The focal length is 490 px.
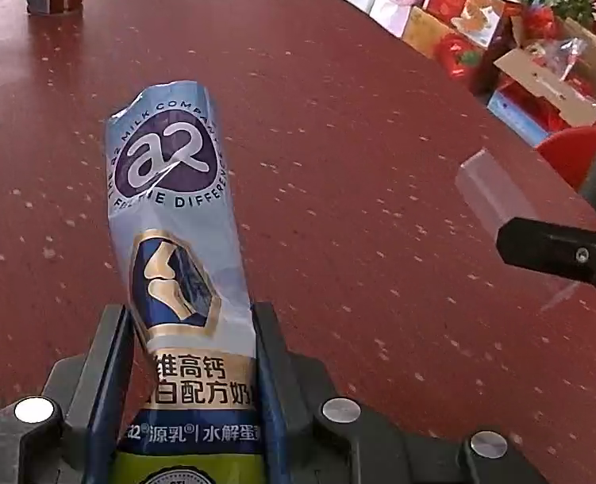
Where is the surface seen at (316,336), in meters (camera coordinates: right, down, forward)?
(0.009, 0.040, 0.208)

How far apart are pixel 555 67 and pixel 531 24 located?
0.202 meters

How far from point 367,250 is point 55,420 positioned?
19.8 centimetres

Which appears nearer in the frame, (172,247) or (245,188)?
(172,247)

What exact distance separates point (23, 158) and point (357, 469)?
8.96 inches

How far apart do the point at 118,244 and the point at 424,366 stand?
0.498ft

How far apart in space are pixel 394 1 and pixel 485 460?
192.2cm

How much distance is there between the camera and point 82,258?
197mm

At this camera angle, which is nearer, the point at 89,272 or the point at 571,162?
the point at 89,272

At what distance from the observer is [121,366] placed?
0.317 feet

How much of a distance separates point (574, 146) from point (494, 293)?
46.1cm

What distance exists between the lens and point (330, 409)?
87 millimetres

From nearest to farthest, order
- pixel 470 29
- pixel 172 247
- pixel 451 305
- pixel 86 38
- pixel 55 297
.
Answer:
pixel 172 247 → pixel 55 297 → pixel 451 305 → pixel 86 38 → pixel 470 29

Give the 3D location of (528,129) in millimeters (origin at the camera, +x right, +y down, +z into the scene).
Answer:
(794, -348, 1502)

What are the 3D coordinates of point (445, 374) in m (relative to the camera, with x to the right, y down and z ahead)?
(0.070, 0.061, 0.215)

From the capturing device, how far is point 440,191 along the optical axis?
309mm

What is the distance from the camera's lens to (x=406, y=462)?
0.242 feet

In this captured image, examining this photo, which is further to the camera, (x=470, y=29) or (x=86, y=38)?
(x=470, y=29)

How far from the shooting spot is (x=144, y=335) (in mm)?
104

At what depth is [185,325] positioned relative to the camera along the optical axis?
0.338 feet

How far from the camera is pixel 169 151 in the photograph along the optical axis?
0.415ft

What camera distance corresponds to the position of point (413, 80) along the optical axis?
0.417 meters

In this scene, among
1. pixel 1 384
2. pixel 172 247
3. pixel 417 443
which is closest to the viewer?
pixel 417 443
